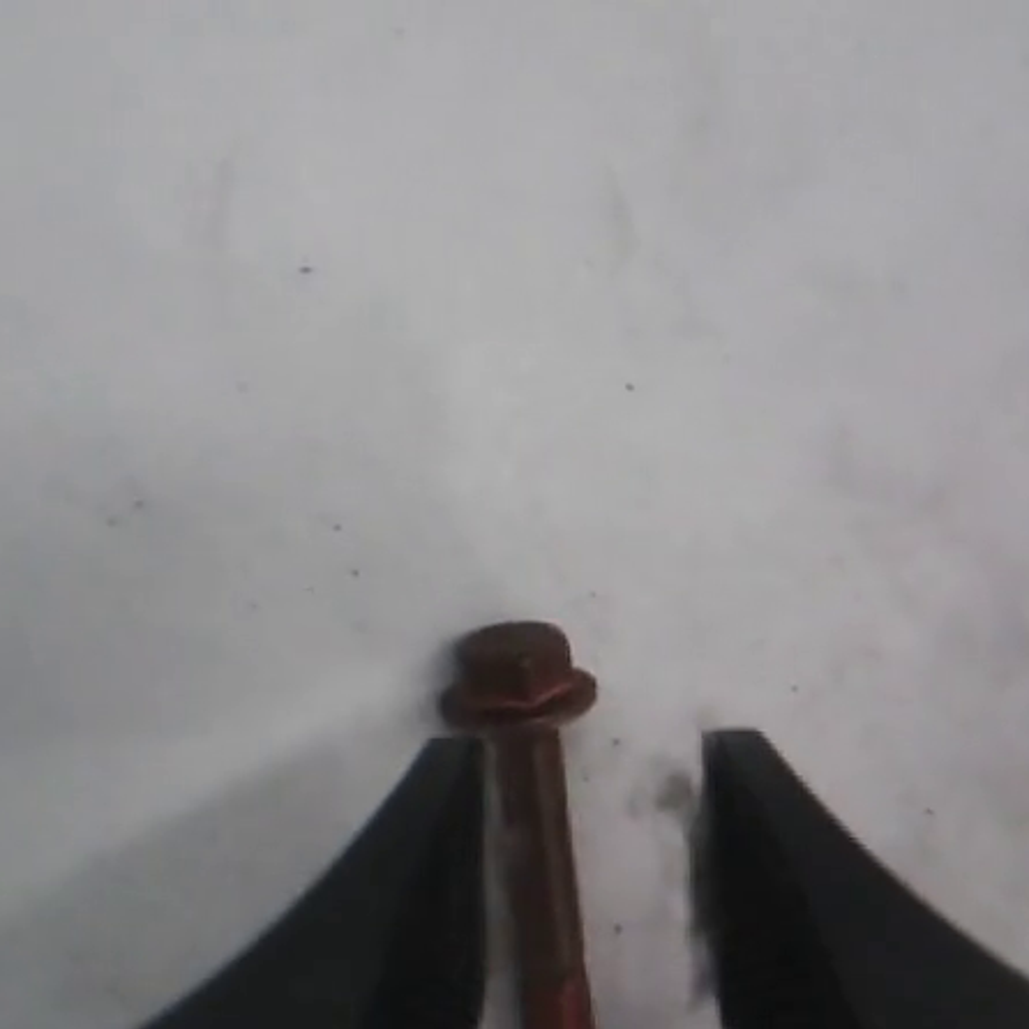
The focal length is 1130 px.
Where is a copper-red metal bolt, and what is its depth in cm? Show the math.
Location: (522, 686)
Edge pixels: (518, 623), (522, 1025)
Apparent size = sqrt((522 - 518)^2 + (1025 - 623)^2) = 402 px
True size: about 5.4 cm
Distance from the camera = focal length * true size / apparent size = 1130 * 5.4 / 402 = 15.2 cm
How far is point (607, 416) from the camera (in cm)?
15.7
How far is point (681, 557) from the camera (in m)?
0.161
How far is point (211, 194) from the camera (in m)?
0.140
